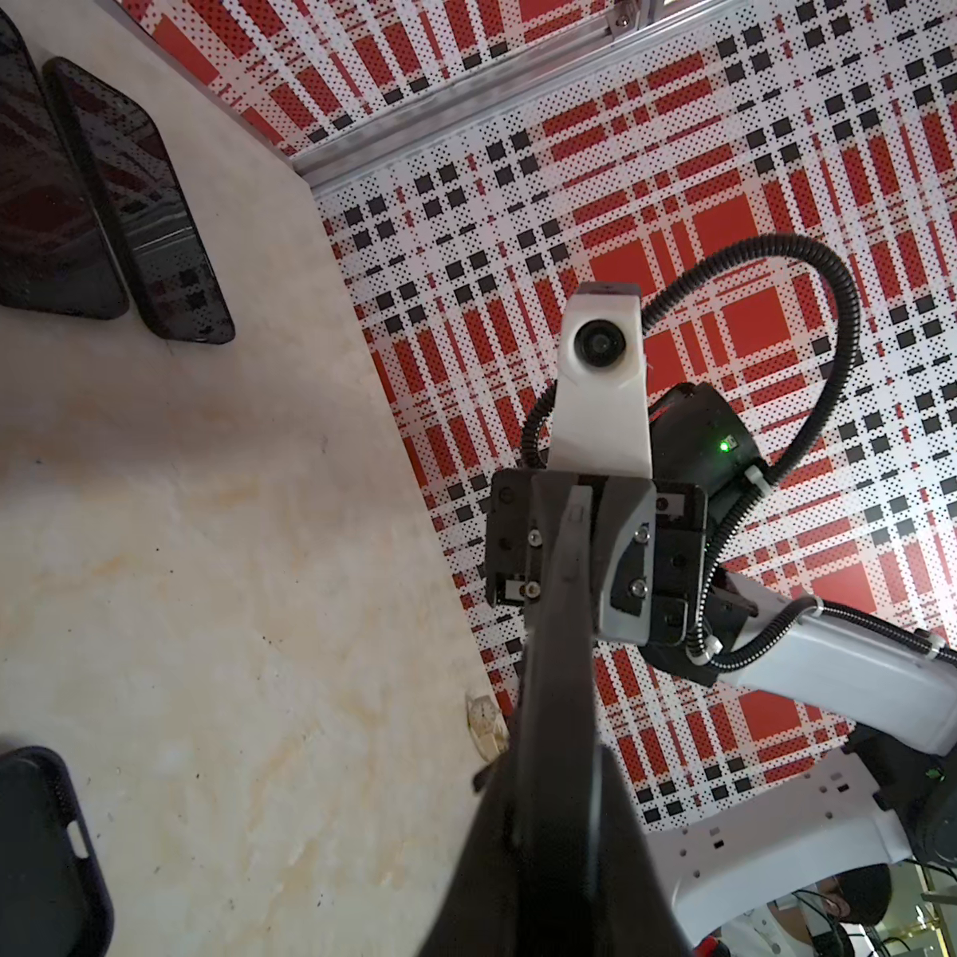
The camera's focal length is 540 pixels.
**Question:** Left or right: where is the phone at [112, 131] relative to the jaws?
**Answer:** From what I can see, left.

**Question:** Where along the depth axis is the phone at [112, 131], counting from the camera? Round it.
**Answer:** Maybe 32 cm.

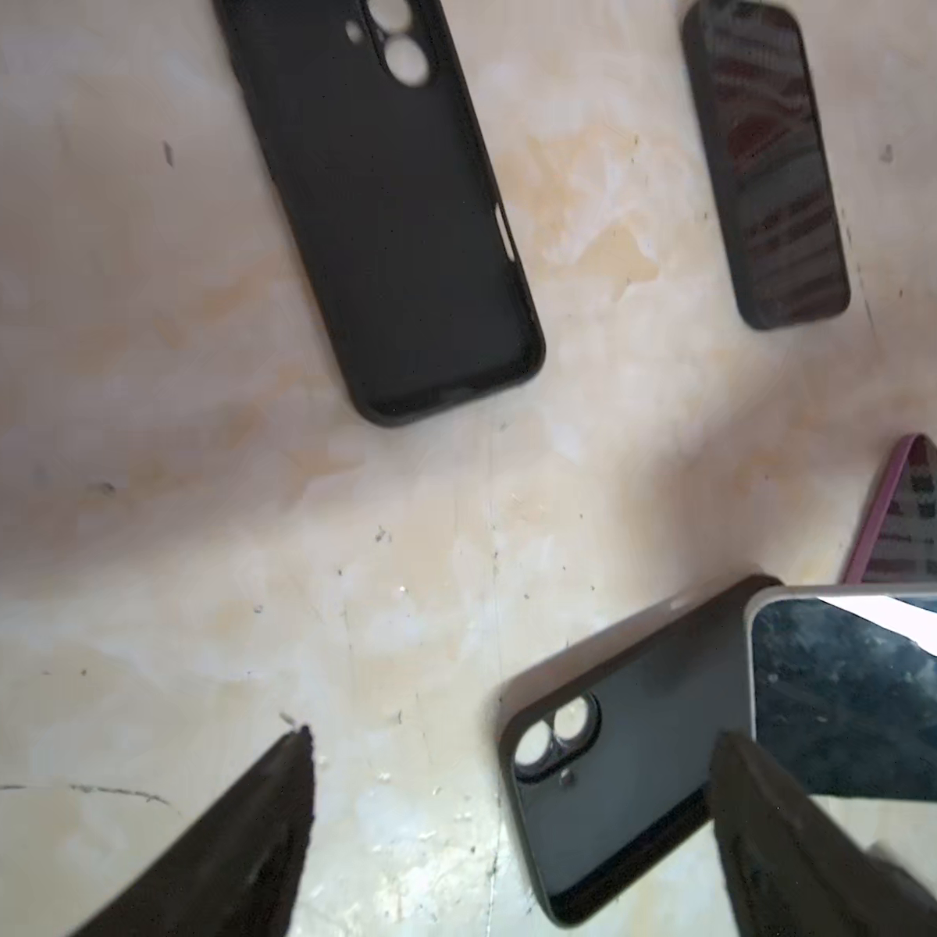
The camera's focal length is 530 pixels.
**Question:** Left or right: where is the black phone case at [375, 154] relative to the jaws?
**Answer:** From what I can see, left.

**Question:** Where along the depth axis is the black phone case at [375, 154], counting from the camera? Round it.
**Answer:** Maybe 18 cm.

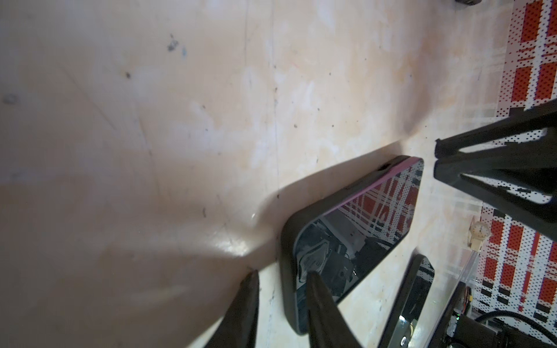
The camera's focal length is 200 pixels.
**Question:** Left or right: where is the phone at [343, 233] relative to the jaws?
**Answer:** From what I can see, right.

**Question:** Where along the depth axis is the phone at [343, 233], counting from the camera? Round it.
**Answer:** Maybe 12 cm.

